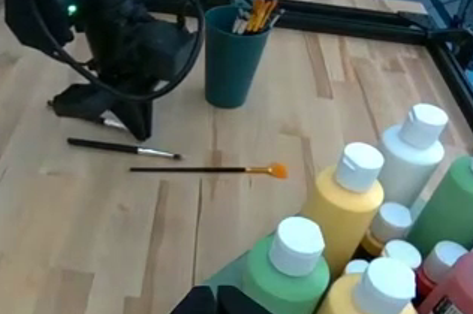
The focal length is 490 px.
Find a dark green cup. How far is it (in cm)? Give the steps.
Location: (232, 51)
Edges: (237, 8), (237, 106)
Span in the image = 106 - 8 = 98 px
Actual span ≈ 12.1 cm
Distance = focal length * actual span / span in the image = 490 * 12.1 / 98 = 60.5 cm
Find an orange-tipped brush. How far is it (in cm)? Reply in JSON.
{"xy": [276, 169], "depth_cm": 55.8}
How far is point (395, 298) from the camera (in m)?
0.246
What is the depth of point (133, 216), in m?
0.491
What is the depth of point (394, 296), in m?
0.245
